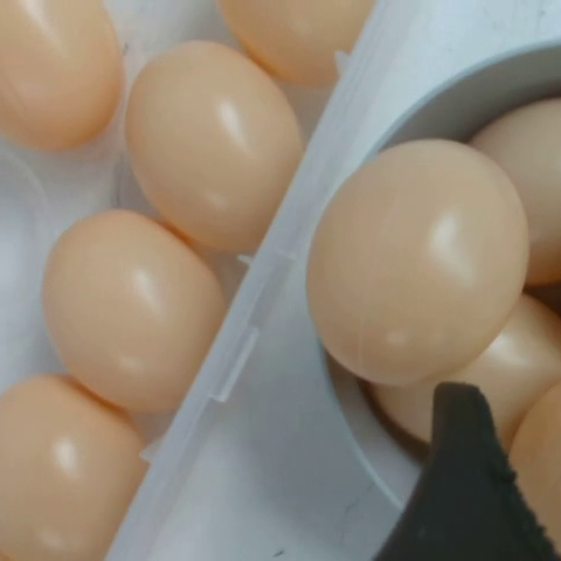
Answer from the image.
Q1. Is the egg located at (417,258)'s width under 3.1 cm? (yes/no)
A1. no

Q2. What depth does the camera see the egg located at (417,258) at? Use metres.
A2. approx. 0.131 m

